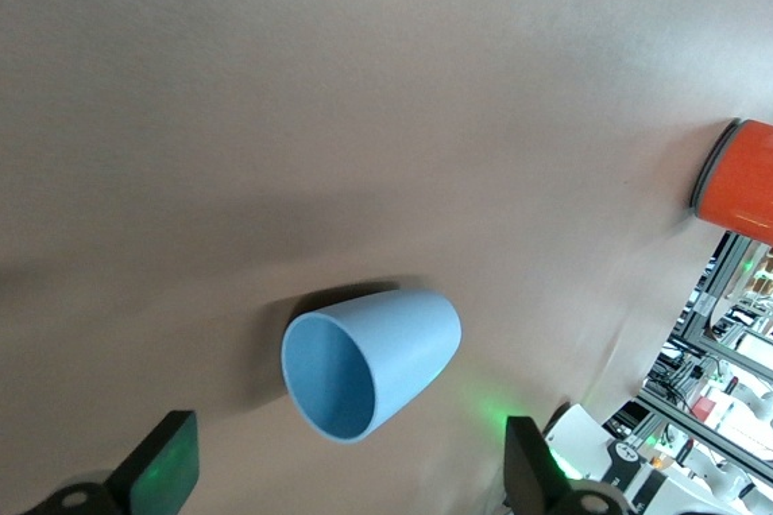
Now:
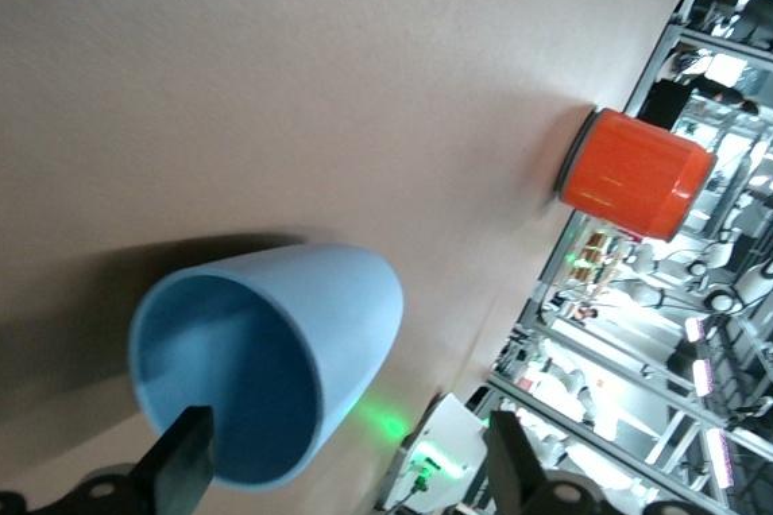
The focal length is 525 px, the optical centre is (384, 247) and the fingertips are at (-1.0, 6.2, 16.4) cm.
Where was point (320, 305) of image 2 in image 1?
[381, 337]
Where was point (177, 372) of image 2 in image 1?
[308, 372]
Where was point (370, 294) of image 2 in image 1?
[422, 328]
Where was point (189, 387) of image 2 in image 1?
[316, 380]
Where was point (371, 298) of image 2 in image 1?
[422, 331]
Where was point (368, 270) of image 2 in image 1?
[427, 310]
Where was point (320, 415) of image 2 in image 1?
[376, 404]
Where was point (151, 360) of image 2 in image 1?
[293, 365]
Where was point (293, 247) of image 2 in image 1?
[377, 294]
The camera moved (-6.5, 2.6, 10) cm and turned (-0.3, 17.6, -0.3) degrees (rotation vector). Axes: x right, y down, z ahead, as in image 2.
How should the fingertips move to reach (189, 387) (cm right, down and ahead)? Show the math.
In image 1: (316, 380)
Lens distortion: small
Corrected for the turn = (316, 380) rotated by (0.3, -17.6, 0.3) degrees = (139, 389)
Disparity in x = 139 - 189 = -50 px
Pixels from centre = 139 - 384 = -245 px
Depth = (focal length * move right - pixels from centre * move ahead) / disparity = (525 * (-6.5) - (-245) * 10) / (-50) = (-3412.5 - (-2450)) / (-50) = -962.5 / (-50) = 19.2 cm
Right of the camera = (x - centre x) * depth / focal length = (189 - 384) * 19.2 / 525 = -7.1 cm
Down from the camera = (y - centre y) * depth / focal length = (387 - 247) * 19.2 / 525 = 5.1 cm
Offset = (right, down, depth) - fingertips = (-7.1, 5.1, 19.2) - (-1.0, 6.2, 16.4) = (-6.1, -1.1, 2.8) cm
Would the fingertips close on that exact spot? no
